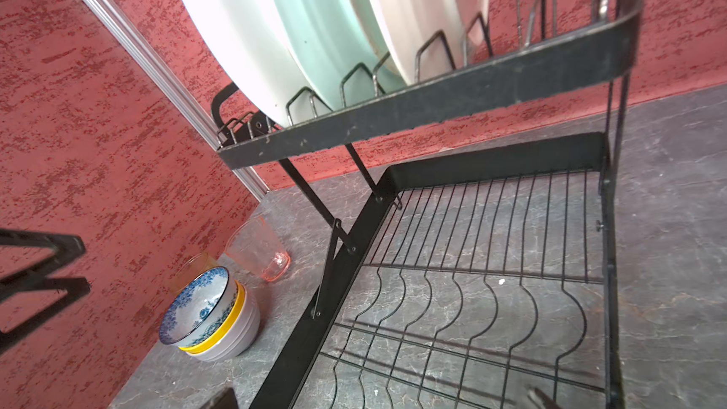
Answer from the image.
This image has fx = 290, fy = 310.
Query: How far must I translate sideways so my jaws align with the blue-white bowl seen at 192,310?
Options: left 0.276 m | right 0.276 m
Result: left 0.276 m
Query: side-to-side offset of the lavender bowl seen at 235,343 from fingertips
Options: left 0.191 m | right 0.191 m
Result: left 0.191 m
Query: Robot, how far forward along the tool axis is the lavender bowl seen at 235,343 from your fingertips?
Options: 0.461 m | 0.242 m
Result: 0.242 m
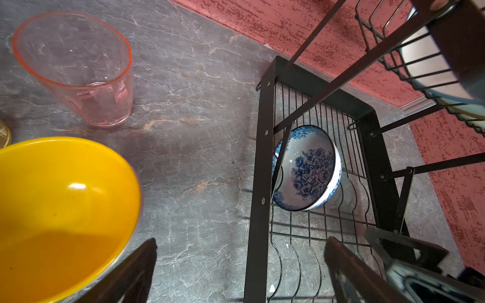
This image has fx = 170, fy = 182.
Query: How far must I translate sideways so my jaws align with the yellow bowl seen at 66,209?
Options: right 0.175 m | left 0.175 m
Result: left 0.175 m
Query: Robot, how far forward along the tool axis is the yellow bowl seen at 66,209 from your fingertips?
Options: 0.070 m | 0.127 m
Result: 0.070 m
